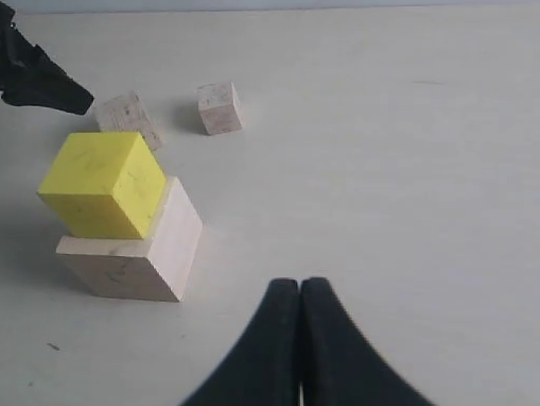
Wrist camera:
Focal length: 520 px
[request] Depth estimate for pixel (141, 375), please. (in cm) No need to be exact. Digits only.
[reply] 44
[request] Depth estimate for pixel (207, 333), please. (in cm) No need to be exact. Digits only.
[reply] 45
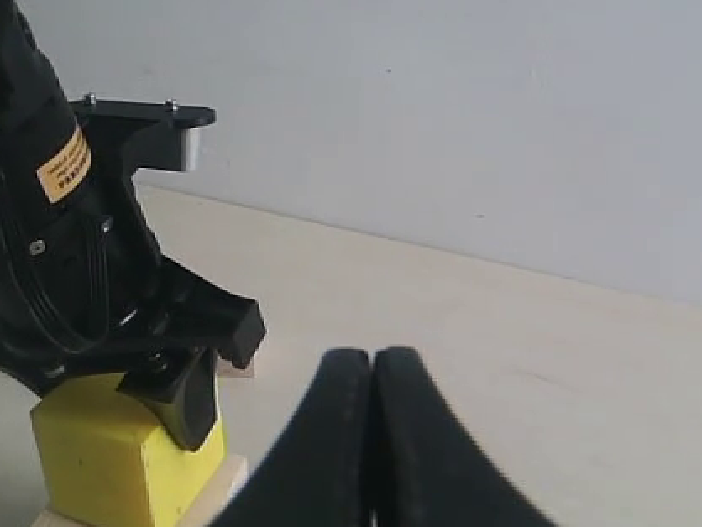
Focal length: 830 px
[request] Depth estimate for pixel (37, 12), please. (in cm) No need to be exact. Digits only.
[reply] 80
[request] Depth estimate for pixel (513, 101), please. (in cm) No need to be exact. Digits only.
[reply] 68
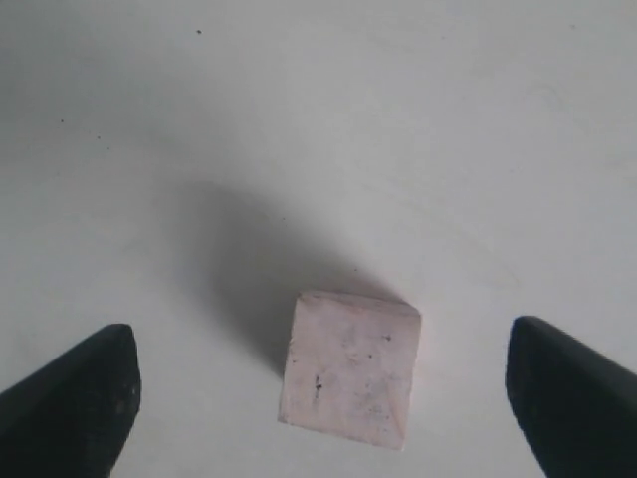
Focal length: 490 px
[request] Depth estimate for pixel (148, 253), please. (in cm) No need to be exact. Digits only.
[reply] 21
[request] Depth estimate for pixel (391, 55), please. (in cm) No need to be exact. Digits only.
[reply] 21
